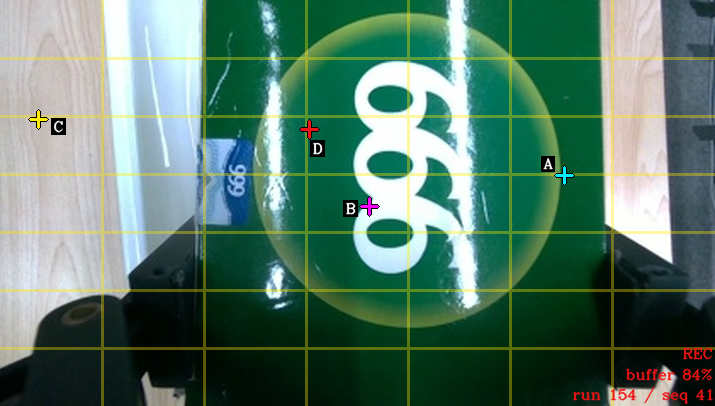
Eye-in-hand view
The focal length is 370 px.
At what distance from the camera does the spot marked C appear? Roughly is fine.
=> 221mm
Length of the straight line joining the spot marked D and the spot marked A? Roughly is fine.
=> 51mm
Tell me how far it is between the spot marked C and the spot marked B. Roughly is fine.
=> 251mm
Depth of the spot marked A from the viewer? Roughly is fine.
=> 73mm
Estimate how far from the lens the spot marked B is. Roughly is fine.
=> 72mm
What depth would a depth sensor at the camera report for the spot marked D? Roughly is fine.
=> 72mm
